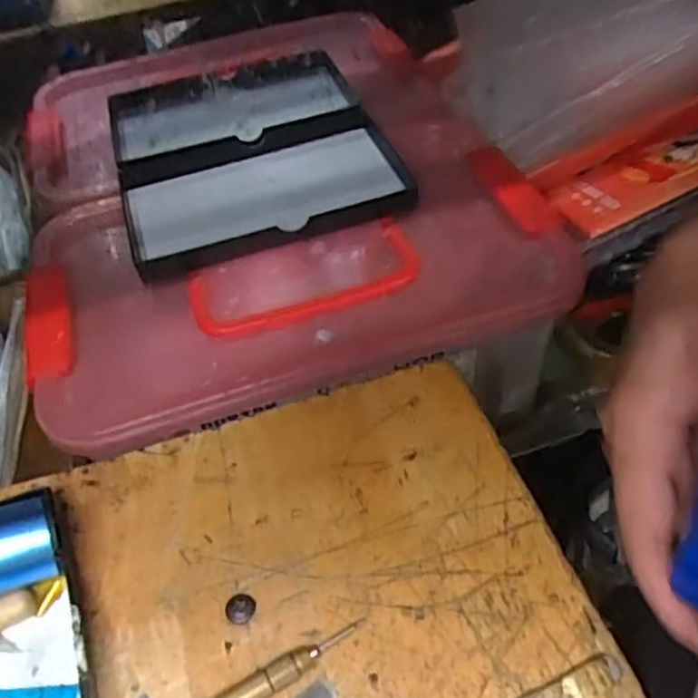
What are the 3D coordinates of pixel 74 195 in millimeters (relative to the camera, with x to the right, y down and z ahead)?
(-182, -102, 451)

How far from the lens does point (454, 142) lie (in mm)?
475

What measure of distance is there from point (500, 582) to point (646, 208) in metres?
0.297

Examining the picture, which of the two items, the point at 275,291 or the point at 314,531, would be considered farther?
the point at 275,291

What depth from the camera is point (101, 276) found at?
417 millimetres

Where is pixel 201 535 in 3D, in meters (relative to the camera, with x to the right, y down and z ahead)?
(-0.057, 0.073, 0.264)

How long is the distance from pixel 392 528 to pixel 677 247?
168 mm

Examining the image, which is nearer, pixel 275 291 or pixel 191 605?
pixel 191 605

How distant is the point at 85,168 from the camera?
0.501 m

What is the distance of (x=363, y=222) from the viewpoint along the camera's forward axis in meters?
0.414

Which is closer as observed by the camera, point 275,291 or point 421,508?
point 421,508

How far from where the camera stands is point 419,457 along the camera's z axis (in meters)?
0.279

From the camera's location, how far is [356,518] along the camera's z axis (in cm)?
26.3

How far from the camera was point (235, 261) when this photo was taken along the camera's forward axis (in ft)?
1.323

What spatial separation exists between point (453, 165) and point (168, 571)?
319mm

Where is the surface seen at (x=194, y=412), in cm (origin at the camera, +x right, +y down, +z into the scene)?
(-7.8, 3.2, 34.2)

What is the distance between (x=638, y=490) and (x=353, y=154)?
30.2 cm

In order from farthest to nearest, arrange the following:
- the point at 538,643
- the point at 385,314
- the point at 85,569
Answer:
1. the point at 385,314
2. the point at 85,569
3. the point at 538,643

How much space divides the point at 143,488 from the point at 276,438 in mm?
58

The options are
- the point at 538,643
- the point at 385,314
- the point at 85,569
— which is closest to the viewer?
the point at 538,643

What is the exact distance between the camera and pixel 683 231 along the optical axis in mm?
294

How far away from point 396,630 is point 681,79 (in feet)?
1.356

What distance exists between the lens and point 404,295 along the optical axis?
387 mm
